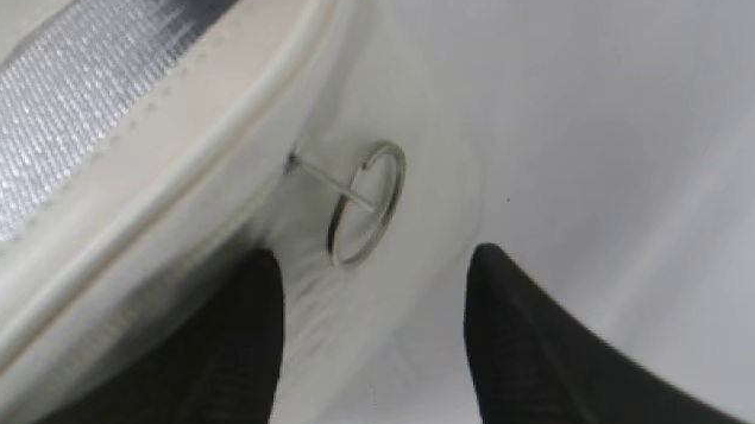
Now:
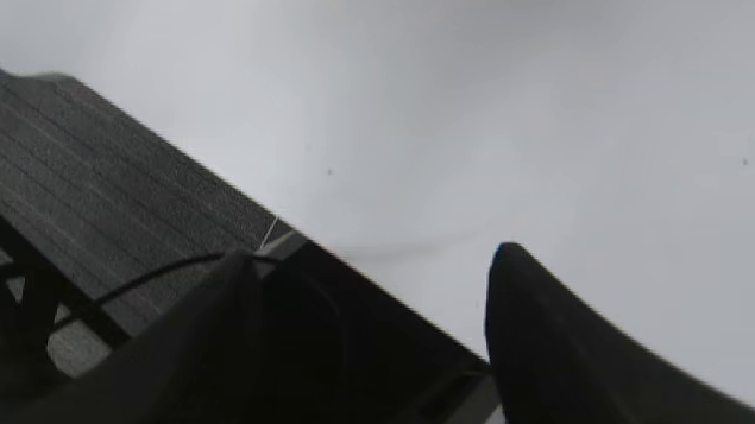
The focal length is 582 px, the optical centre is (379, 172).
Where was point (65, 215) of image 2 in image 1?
out of view
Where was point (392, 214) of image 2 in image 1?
out of view
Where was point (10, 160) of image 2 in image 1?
out of view
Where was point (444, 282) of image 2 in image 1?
out of view
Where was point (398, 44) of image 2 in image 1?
out of view
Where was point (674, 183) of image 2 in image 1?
out of view
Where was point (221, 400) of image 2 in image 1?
on the gripper
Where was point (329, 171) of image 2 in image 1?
out of view
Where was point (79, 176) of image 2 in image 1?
out of view
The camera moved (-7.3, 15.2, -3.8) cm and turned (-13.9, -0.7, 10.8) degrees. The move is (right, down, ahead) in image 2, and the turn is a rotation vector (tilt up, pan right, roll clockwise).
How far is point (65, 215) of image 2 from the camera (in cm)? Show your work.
In image 1: out of view, so can't triangulate
Estimated depth ≈ 137.7 cm
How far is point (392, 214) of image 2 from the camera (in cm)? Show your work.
In image 1: out of view, so can't triangulate
Estimated depth ≈ 27.7 cm
